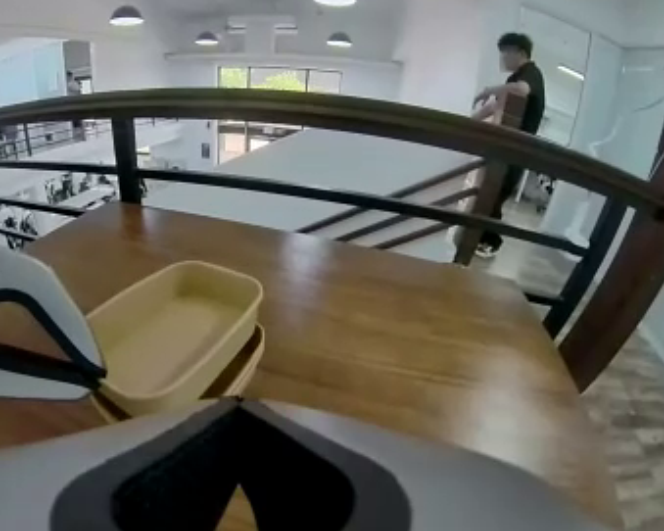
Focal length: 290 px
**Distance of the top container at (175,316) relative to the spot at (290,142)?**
2.17 meters

